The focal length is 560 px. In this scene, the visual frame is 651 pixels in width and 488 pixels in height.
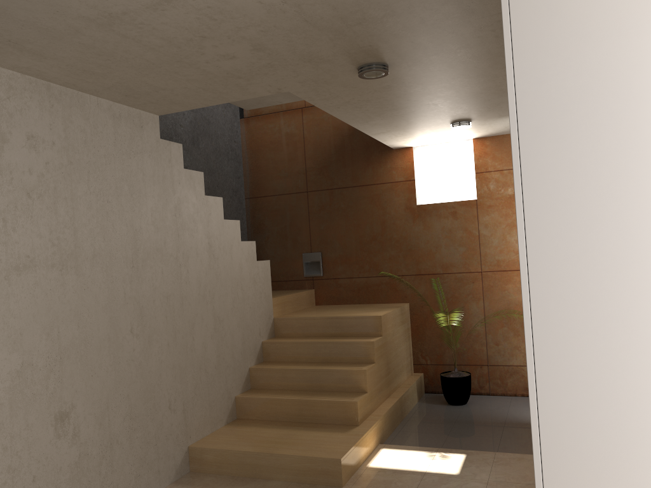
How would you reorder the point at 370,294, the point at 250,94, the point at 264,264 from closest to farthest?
the point at 250,94 → the point at 264,264 → the point at 370,294

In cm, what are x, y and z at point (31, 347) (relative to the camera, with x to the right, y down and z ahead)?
(-149, 52, 285)

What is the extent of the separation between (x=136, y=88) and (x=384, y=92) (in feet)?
5.07

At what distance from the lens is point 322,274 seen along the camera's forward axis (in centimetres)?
615

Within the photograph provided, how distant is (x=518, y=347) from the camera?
541 cm

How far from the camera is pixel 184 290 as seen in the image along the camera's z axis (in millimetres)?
4042

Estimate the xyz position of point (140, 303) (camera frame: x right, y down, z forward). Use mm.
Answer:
(-1184, 381, 3614)

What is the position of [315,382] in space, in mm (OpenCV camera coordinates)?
(-85, 1123, 4579)

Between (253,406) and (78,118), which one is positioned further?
(253,406)

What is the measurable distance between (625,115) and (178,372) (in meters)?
3.27

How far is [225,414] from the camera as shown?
174 inches

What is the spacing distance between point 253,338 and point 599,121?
3.83 metres

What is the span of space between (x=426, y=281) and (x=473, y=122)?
1.71 metres

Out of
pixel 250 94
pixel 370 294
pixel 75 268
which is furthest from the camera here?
pixel 370 294

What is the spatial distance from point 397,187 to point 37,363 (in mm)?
3887

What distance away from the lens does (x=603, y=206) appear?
5.00 ft

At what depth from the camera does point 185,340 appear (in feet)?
13.2

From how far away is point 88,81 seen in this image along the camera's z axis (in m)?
3.09

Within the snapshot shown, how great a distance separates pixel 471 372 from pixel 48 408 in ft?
12.9

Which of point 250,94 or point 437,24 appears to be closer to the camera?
point 437,24

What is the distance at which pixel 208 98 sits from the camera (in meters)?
3.56

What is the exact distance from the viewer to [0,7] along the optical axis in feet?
7.09

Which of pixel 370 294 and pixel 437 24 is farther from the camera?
pixel 370 294
